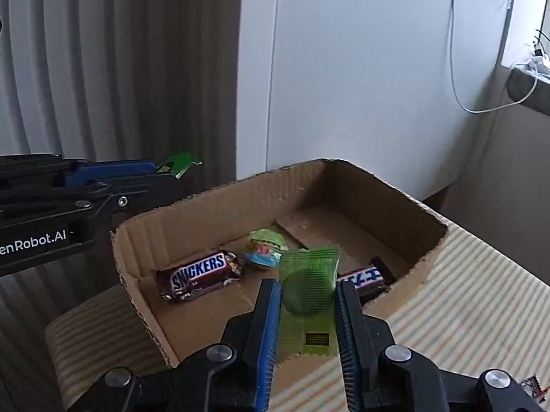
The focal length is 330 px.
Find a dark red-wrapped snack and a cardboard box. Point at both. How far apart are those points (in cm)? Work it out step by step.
Dark red-wrapped snack: at (216, 270), depth ~ 26.7 cm
Cardboard box: at (321, 202), depth ~ 39.3 cm
Gap across the image ~ 11.0 cm
Depth gap = 39.3 - 26.7 = 12.6 cm
Distance = sqrt(gap across the image**2 + depth gap**2) = sqrt(11.0**2 + 12.6**2) = 16.7 cm
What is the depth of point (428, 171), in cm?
63.3
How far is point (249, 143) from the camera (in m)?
0.306
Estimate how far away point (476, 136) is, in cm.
72.2
